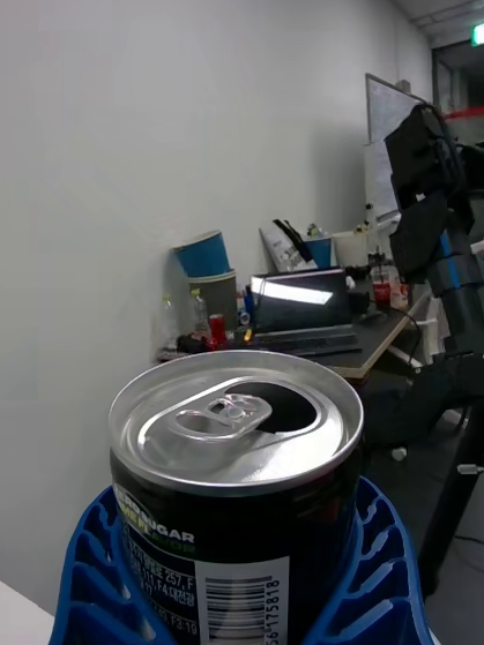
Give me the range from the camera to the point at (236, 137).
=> Around 2.12 m.
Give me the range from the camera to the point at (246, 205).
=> Around 2.21 m.
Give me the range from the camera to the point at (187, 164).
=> Around 1.84 m.
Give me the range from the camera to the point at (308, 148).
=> Around 2.75 m.
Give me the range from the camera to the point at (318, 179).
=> Around 2.88 m.
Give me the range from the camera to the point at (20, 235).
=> Around 1.26 m.
